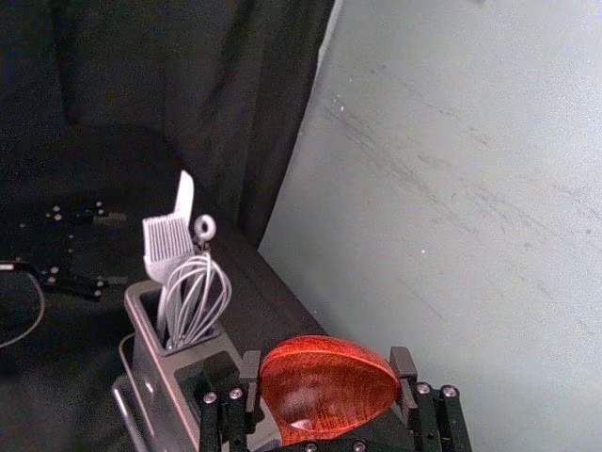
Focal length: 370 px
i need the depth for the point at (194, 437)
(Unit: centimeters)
Approx. 24 cm.
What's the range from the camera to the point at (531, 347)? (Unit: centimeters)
Approx. 62 cm.
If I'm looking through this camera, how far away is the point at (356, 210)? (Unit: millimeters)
Approx. 835 mm.
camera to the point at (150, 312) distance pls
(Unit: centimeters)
Approx. 32 cm.
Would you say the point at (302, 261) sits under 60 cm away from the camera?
No.
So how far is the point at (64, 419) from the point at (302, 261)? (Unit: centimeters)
Approx. 69 cm.
